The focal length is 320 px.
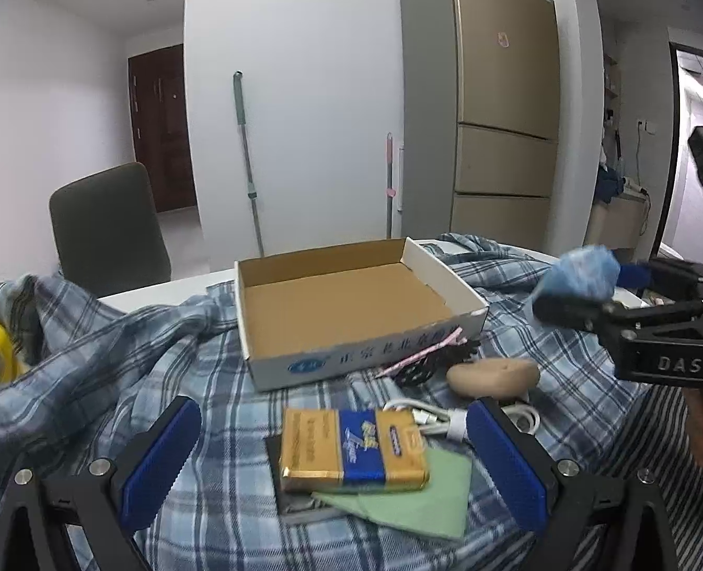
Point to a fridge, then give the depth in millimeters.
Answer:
(502,110), 931 millimeters

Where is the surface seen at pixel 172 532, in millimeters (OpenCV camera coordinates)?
(-112, 156, 134)

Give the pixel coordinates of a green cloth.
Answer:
(413,497)

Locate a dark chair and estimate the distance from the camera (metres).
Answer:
(107, 233), 0.773 metres

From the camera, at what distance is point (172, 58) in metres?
2.64

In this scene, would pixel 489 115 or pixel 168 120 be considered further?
pixel 168 120

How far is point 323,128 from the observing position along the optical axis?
4.230 feet

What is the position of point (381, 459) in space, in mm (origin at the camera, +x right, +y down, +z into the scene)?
(19, 101, 168)

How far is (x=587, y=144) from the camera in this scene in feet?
3.80

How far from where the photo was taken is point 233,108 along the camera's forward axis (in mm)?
1136

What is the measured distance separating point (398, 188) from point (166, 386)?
146.1 centimetres

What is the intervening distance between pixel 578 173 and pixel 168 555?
71.35 inches

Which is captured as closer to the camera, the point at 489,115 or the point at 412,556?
the point at 412,556

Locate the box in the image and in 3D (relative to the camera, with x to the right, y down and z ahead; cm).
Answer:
[345, 309], at (-0.7, 2.7, 37.1)

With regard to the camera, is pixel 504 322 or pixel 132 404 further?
pixel 504 322

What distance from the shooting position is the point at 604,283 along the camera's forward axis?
15.6 centimetres

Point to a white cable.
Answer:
(431, 416)

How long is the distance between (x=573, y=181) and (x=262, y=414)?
1.66 meters

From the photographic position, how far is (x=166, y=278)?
1.09m

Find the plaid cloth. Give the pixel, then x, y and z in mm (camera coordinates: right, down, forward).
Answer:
(209, 476), at (-97, 131, 178)

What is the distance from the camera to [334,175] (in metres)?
1.41

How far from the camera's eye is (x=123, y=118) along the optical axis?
2.65 m

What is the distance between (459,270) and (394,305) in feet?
0.40
